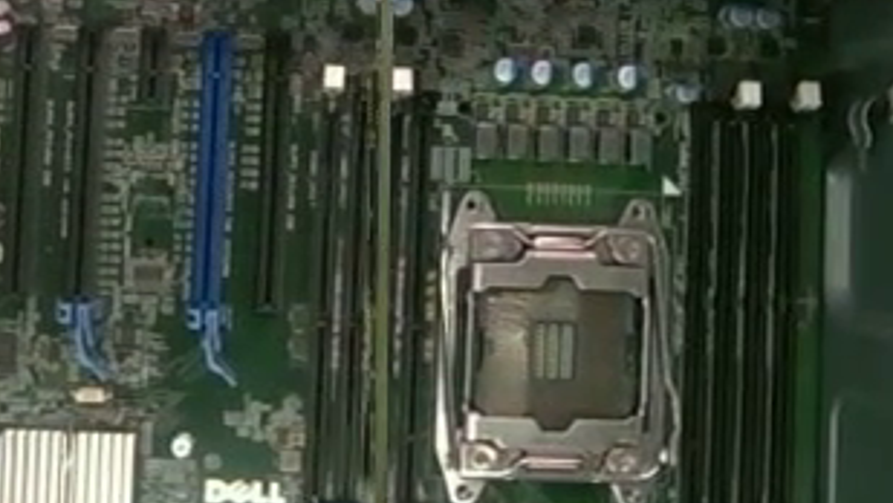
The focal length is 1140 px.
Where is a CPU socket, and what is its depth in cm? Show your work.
Location: (559, 391)
Opposite edges: (553, 481), (561, 227)
Size in pixels = sqrt((561 - 553)**2 + (481 - 227)**2) = 254 px
True size ~ 8.3 cm
Distance = focal length * true size / size in pixels = 1140 * 8.3 / 254 = 37.3 cm
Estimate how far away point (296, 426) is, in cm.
37.3
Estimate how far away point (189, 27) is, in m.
0.380
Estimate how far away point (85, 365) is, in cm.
37.2
